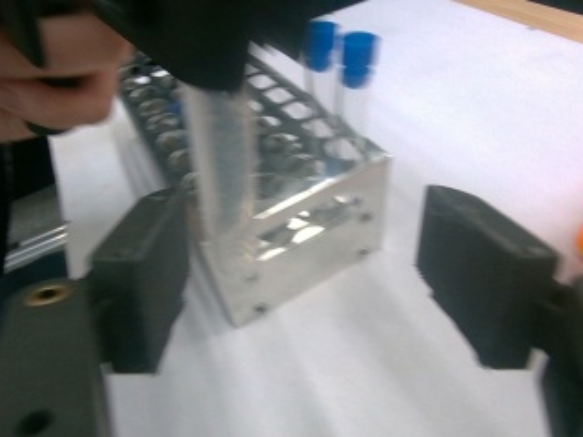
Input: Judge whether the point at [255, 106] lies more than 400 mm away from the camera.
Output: No
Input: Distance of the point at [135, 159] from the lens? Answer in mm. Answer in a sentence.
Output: It's 348 mm away.
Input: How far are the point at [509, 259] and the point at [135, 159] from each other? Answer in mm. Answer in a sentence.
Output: That's roughly 333 mm.
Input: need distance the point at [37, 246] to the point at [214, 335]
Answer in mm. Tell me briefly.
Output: Around 1114 mm.
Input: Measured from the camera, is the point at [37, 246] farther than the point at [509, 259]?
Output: Yes
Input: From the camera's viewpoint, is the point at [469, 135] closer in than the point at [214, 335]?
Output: No
